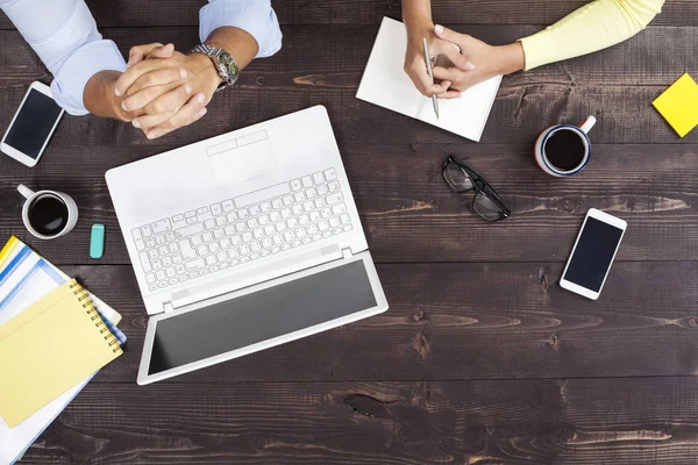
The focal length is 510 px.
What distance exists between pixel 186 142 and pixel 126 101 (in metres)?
0.28

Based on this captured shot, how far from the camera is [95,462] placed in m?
1.08

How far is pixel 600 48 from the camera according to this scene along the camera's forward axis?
1.03 m

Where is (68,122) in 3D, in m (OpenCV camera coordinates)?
(-0.58, -0.23, 1.05)

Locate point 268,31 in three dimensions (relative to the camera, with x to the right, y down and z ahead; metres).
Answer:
(-0.15, -0.37, 0.93)

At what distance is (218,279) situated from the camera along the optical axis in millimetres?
1027

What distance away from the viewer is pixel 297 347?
108 cm

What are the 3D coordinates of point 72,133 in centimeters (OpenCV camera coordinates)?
(-57, -20, 105)

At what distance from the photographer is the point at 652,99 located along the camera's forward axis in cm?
106

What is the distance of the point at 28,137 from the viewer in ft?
3.43

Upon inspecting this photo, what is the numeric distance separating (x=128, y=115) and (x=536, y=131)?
0.78 metres

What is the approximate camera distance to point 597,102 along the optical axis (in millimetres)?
1063

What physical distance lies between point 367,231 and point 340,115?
0.25 meters

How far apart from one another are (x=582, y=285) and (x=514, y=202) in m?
0.22

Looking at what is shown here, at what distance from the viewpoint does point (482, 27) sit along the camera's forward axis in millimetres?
1055

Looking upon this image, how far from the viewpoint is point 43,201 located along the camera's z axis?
103 centimetres

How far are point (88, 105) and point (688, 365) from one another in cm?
129

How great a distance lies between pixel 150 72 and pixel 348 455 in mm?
836
